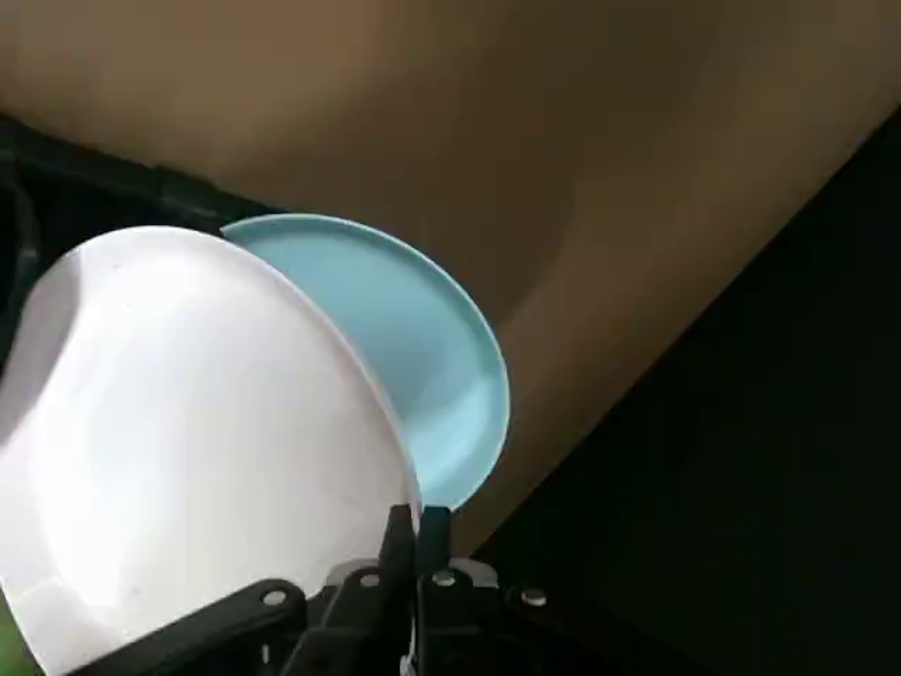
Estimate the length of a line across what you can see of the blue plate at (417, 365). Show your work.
Real size ≈ 14.8 cm
Opposite edges: (309, 215), (495, 466)
Size in pixels = √((495 − 309)² + (466 − 215)²) = 312 px
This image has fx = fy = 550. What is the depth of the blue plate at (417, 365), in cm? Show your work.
Distance = focal length × real size ÷ size in pixels = 550 × 14.8 ÷ 312 = 26.1 cm
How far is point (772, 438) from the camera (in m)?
0.53
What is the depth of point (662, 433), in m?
0.60
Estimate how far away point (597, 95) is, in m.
0.32
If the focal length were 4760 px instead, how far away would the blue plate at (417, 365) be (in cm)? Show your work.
Distance = focal length × real size ÷ size in pixels = 4760 × 14.8 ÷ 312 = 225.8 cm
